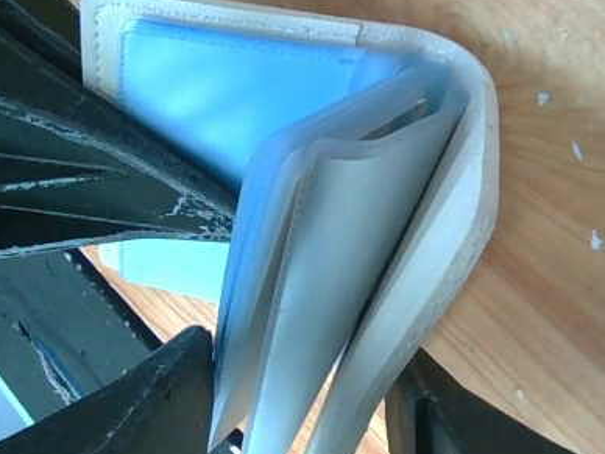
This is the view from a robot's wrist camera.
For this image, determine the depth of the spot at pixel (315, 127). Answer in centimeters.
The camera is 12 centimeters from the spot at pixel (315, 127).
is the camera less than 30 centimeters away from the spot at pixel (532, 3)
yes
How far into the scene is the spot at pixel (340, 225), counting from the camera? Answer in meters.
Its depth is about 0.12 meters.
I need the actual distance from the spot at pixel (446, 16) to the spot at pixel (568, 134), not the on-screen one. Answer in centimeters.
Around 4 centimeters, point to point.
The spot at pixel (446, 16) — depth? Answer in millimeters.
The camera is 163 millimeters from the spot at pixel (446, 16).
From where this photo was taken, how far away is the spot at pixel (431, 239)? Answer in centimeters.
It's about 12 centimeters away.
